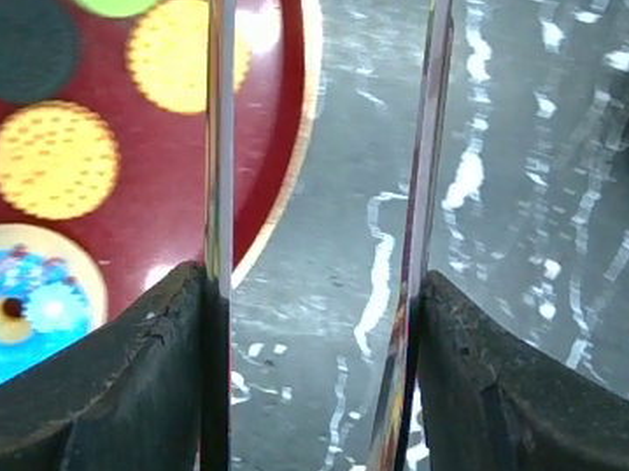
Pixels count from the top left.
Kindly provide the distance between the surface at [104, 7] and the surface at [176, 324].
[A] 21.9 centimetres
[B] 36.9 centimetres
A
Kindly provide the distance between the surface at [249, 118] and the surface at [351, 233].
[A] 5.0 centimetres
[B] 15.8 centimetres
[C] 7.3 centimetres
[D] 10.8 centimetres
C
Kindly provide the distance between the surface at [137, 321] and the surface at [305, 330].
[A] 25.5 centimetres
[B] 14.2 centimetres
A
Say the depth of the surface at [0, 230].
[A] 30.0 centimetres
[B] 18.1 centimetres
A
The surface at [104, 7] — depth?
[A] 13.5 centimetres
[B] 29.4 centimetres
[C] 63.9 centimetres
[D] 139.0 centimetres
B
